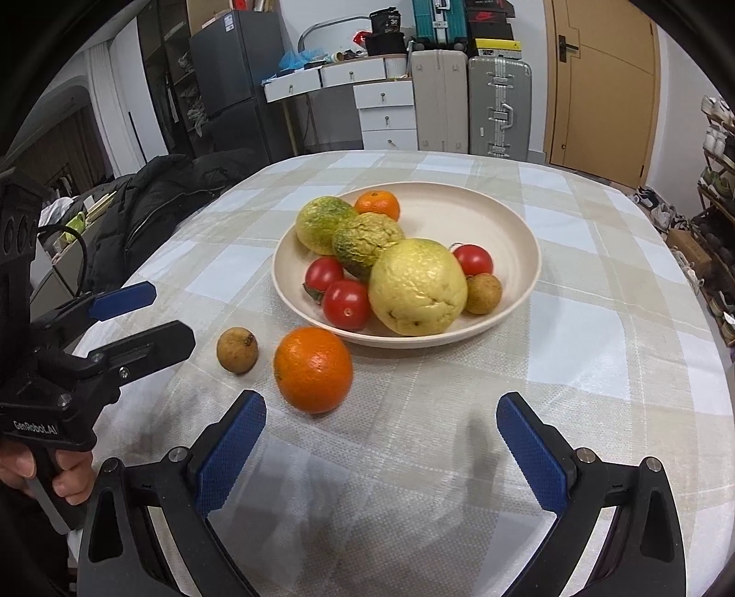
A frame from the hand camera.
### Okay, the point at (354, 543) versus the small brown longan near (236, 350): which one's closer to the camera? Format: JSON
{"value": "point at (354, 543)"}

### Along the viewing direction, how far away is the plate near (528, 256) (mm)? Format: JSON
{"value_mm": 181}

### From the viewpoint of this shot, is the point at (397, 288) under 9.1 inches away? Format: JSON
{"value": true}

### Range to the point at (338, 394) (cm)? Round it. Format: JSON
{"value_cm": 13}

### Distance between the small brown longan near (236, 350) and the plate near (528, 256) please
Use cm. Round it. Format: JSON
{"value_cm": 20}

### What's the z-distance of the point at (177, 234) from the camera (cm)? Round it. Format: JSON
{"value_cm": 33}

